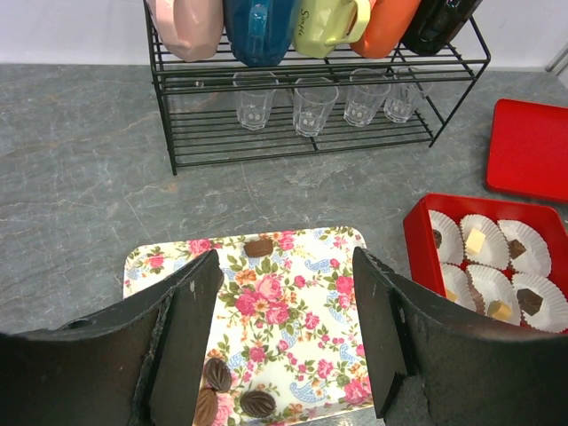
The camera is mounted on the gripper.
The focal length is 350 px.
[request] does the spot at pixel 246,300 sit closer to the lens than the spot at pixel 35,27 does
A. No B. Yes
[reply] B
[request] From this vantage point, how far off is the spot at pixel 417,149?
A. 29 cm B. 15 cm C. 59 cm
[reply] C
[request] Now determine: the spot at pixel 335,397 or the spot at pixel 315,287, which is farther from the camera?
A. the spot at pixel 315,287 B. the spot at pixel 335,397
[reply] A
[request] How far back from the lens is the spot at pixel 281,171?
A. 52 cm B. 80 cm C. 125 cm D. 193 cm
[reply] A
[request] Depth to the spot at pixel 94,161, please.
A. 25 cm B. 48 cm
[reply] B
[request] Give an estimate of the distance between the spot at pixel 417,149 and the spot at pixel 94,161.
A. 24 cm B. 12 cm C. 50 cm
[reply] C
